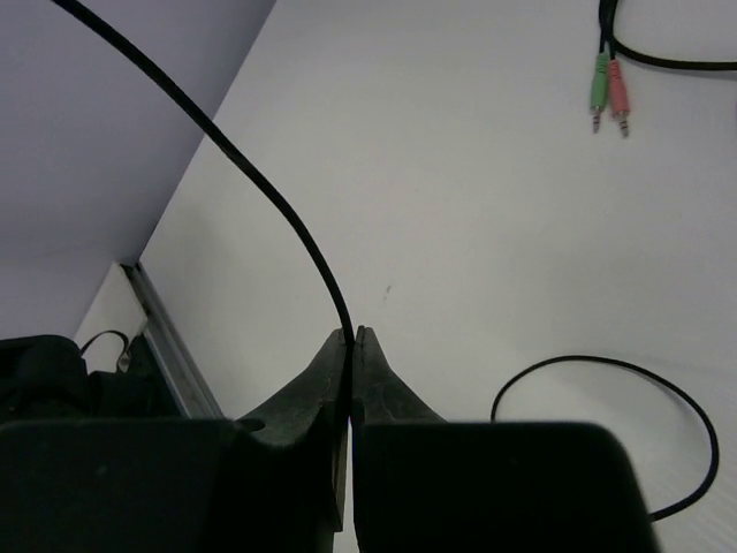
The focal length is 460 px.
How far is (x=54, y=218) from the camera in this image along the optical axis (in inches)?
24.50

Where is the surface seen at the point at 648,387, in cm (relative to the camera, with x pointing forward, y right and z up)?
(21.3, 13.2, -5.1)

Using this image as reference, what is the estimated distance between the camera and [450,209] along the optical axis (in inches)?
12.51

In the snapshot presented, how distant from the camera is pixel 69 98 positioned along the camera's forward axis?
57.1 cm

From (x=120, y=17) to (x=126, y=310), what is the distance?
1.222 feet

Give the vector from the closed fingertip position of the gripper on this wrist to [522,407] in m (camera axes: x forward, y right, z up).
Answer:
(0.100, 0.088, -0.051)

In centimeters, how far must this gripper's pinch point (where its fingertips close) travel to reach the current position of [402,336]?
16.9

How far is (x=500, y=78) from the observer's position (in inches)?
12.63

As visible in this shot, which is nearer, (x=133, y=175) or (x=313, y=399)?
(x=313, y=399)

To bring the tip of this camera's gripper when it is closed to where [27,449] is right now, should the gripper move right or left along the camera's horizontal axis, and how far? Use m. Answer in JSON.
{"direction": "left", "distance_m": 0.019}

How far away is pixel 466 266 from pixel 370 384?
212 millimetres

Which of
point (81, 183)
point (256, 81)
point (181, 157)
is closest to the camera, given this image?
point (256, 81)

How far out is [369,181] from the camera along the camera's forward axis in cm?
38.0

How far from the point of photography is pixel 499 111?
31.4cm

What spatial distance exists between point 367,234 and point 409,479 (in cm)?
33.7

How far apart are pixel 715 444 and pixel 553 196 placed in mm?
149

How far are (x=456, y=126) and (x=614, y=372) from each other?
20.2 centimetres

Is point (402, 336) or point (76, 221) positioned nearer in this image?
point (402, 336)

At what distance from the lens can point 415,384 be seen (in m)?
0.297

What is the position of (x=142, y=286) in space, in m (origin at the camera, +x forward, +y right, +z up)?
(0.611, -0.308, -0.009)

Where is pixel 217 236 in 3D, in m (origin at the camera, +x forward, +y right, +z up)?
(0.520, -0.176, 0.049)

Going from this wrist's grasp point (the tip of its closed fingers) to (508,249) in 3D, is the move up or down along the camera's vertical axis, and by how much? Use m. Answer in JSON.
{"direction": "up", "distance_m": 0.038}

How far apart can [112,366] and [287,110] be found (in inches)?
15.69

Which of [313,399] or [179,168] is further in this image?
[179,168]

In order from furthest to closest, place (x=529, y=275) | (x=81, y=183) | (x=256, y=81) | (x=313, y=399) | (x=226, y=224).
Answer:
(x=81, y=183) → (x=256, y=81) → (x=226, y=224) → (x=529, y=275) → (x=313, y=399)

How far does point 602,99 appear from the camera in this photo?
0.263 metres

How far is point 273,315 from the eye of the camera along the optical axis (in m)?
0.413
